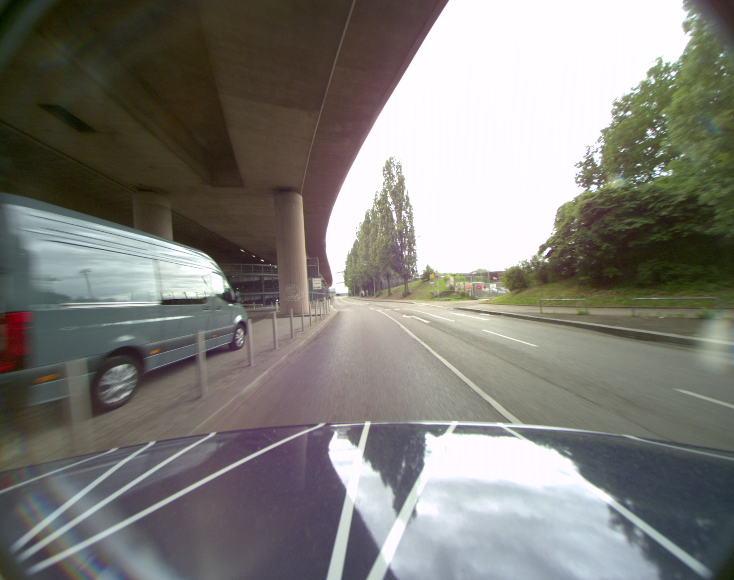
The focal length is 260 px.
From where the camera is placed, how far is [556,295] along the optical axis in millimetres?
16657

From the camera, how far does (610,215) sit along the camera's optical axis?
1313cm

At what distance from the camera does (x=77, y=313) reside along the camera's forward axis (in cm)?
306

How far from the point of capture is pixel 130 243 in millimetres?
3976

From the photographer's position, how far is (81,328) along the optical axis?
10.1 ft

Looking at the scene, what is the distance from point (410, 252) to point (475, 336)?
3702cm

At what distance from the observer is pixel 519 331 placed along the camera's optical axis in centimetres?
989

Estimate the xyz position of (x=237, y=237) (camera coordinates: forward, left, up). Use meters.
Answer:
(30.92, 15.71, 6.65)

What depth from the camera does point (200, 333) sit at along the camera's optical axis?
5.37 meters

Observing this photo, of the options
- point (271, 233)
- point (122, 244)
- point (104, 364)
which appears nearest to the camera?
point (104, 364)

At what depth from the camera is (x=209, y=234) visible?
3807 cm

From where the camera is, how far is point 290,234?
17675 mm

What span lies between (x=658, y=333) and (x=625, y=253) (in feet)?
31.3

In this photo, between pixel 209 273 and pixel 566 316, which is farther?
pixel 566 316

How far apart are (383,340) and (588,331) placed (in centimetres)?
722

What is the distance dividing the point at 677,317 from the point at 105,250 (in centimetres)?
1625

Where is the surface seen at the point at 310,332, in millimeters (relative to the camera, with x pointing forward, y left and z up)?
(9961, 2237, -1537)

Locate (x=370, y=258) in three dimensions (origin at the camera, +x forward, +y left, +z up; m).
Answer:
(65.26, -0.49, 8.69)

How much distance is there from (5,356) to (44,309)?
54cm

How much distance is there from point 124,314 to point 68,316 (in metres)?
0.71

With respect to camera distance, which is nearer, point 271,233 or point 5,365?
point 5,365

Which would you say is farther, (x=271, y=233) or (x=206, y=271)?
(x=271, y=233)

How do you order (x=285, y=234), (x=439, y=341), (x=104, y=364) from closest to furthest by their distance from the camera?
1. (x=104, y=364)
2. (x=439, y=341)
3. (x=285, y=234)
